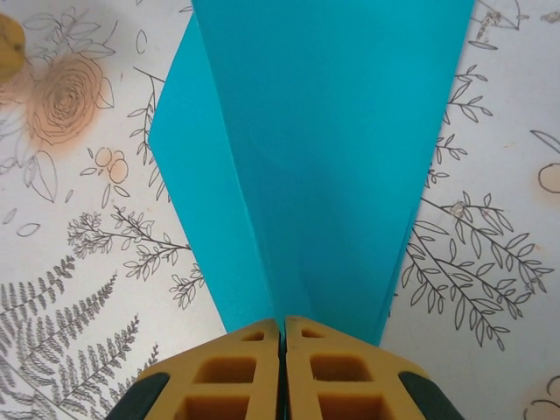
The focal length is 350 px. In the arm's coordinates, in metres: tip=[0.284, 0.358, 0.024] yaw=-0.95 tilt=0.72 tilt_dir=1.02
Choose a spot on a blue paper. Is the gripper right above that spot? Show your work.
Blue paper: at (298, 118)
Spot straight below the gripper: (293, 330)
Gap right in the picture ≈ 0.003 m
Gap up in the picture ≈ 0.066 m
Picture right, in the arm's axes = (cos(yaw), sin(yaw)) = (cos(-0.95), sin(-0.95)) = (0.582, -0.813)
Picture up, in the arm's axes = (-sin(yaw), cos(yaw)) = (0.813, 0.582)
Move = gap right · picture right + gap up · picture up = 0.003 · (0.582, -0.813) + 0.066 · (0.813, 0.582) = (0.055, 0.036) m
Goal = tip + move = (0.284, 0.358) + (0.055, 0.036) = (0.339, 0.394) m
Distance to move = √(0.055² + 0.036²) = 0.066 m
Lined up (within 0.02 m)? 0.066 ≥ 0.02, so no
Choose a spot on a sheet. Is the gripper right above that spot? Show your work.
Sheet: at (106, 297)
Spot straight below the gripper: (293, 330)
Gap right in the picture ≈ -0.071 m
Gap up in the picture ≈ 0.009 m
Picture right, in the arm's axes = (cos(yaw), sin(yaw)) = (cos(-0.95), sin(-0.95)) = (0.582, -0.813)
Picture up, in the arm's axes = (-sin(yaw), cos(yaw)) = (0.813, 0.582)
Move = gap right · picture right + gap up · picture up = -0.071 · (0.582, -0.813) + 0.009 · (0.813, 0.582) = (-0.034, 0.063) m
Goal = tip + move = (0.284, 0.358) + (-0.034, 0.063) = (0.250, 0.421) m
Distance to move = √((-0.034)² + 0.063²) = 0.072 m
Lined up (within 0.02 m)? 0.072 ≥ 0.02, so no
